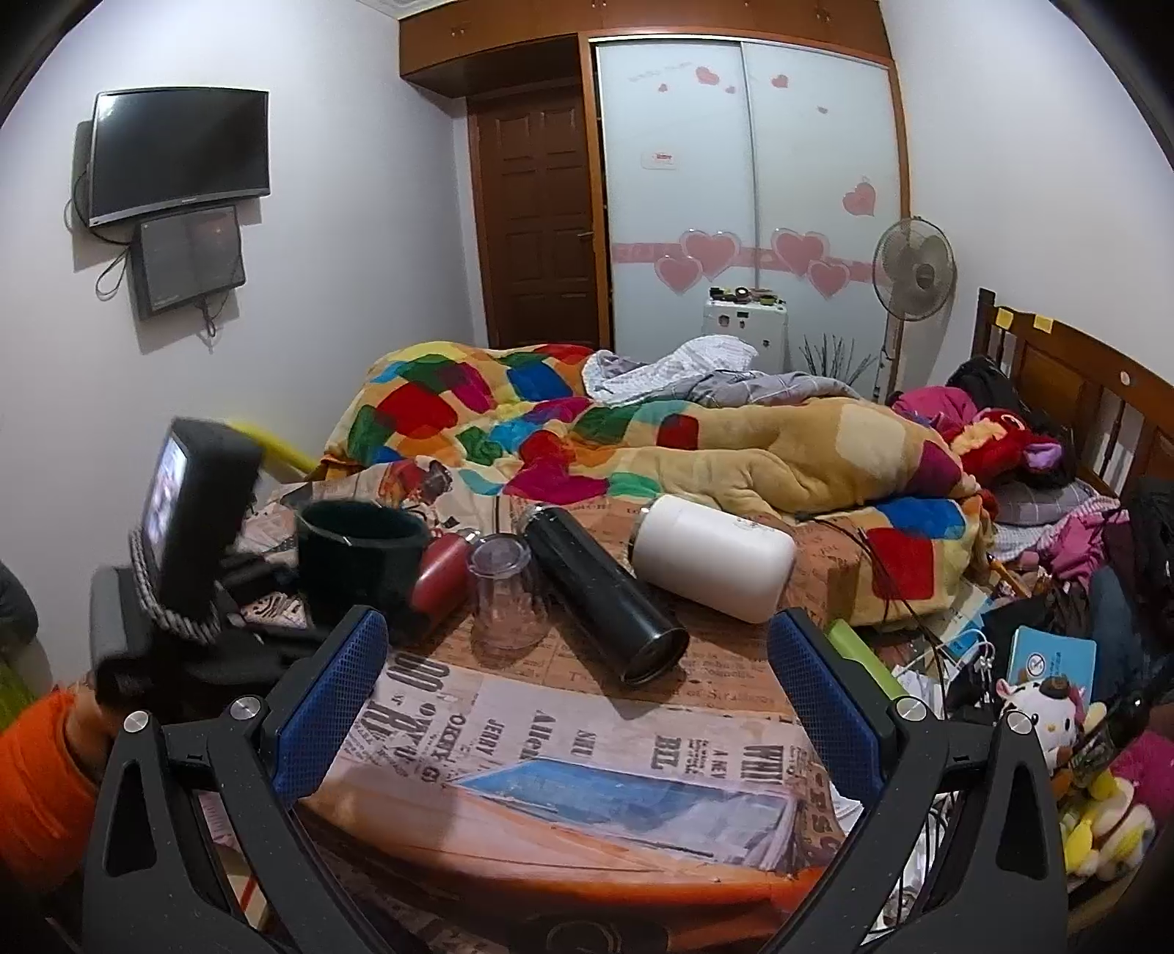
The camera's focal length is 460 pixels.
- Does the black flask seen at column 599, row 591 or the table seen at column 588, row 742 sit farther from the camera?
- the black flask
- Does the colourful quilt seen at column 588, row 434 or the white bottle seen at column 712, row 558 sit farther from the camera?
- the colourful quilt
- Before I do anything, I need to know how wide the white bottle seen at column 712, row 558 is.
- approx. 3.1 in
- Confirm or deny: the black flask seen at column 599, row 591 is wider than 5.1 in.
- no
